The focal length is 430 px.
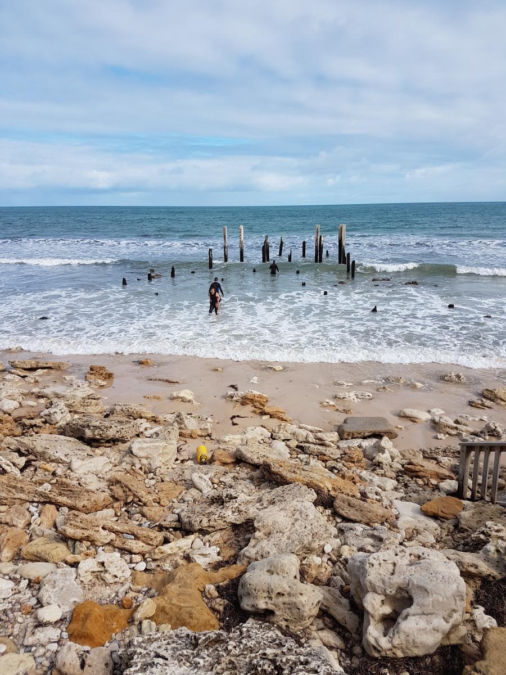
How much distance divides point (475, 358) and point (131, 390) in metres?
8.80

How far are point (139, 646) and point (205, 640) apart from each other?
46 cm

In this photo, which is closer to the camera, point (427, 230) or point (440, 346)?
point (440, 346)

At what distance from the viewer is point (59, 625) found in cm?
347

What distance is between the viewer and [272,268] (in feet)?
82.8

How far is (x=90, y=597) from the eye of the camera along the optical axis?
3.84 metres

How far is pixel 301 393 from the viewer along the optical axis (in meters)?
9.57

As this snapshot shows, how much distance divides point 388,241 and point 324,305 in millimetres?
26223

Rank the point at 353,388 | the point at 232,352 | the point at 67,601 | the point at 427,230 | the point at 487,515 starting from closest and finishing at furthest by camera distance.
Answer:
the point at 67,601 → the point at 487,515 → the point at 353,388 → the point at 232,352 → the point at 427,230

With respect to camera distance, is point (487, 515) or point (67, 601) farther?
point (487, 515)

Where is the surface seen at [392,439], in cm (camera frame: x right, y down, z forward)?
(247, 180, 769)

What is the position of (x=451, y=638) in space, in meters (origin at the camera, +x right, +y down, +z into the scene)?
(1.46, 2.20, 3.18)

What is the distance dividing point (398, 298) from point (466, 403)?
10680 mm

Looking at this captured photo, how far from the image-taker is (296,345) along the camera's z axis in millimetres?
12555

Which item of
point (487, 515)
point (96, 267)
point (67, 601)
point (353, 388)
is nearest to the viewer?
point (67, 601)

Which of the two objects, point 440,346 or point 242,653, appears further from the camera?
point 440,346

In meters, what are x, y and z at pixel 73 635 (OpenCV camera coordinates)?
(-1.38, 2.29, 3.34)

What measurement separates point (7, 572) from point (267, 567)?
245 centimetres

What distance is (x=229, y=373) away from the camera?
1068 cm

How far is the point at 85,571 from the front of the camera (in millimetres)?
4059

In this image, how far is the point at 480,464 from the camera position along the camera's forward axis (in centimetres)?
719

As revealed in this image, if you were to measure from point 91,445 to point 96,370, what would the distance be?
12.8ft

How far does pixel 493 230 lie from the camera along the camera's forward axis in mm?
48500
